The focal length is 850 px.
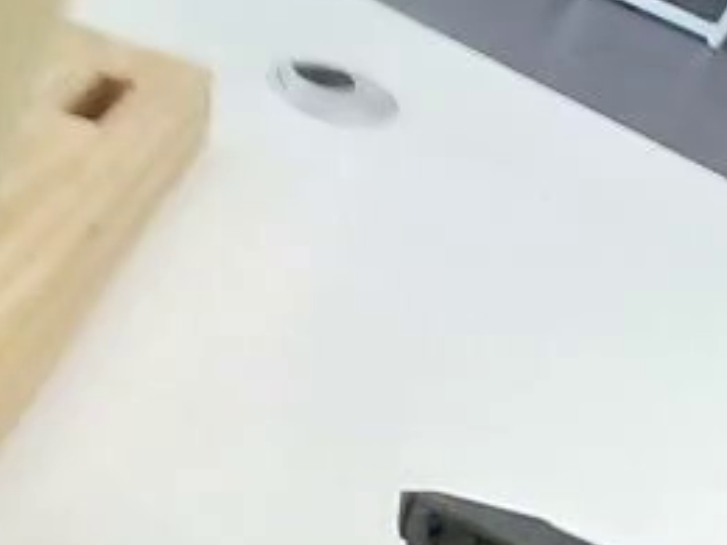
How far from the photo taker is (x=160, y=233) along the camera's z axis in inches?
9.82

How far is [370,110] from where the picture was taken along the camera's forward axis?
14.39 inches

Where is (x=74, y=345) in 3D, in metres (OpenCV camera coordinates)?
(-0.071, 0.017, 0.202)

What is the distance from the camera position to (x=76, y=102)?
260 millimetres

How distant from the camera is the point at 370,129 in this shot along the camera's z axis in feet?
1.152

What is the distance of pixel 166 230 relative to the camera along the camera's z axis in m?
0.252

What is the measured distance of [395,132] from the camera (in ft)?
1.167

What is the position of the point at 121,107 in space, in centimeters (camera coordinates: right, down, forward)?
(-7.4, -5.0, 26.2)

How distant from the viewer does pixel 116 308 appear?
0.217 m

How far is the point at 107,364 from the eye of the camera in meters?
0.200

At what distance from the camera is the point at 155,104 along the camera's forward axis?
0.878 ft
